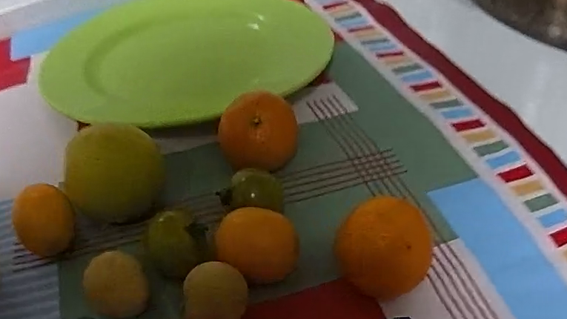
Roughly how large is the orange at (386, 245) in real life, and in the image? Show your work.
Real span: about 4.0 cm
Opposite edges: (355, 285), (417, 208)
Span in pixels = sqrt((417 - 355)^2 + (285 - 208)^2) = 99 px
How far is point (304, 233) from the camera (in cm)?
21.4
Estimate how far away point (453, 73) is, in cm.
31.5
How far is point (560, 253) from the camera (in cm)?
19.1
